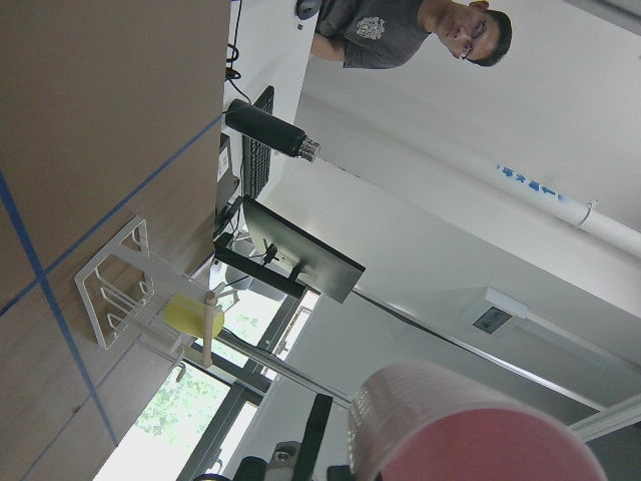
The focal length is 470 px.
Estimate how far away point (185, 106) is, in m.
0.678
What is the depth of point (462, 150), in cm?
248.0
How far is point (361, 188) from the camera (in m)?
2.466
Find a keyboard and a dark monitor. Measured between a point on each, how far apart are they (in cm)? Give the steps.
Keyboard: at (256, 154), depth: about 136.3 cm
Dark monitor: at (314, 263), depth: about 114.9 cm
Difference across the image: about 35.3 cm
Depth difference = 136.3 - 114.9 = 21.4 cm
Total distance = sqrt(difference across the image^2 + depth difference^2) = sqrt(35.3^2 + 21.4^2) = 41.3 cm
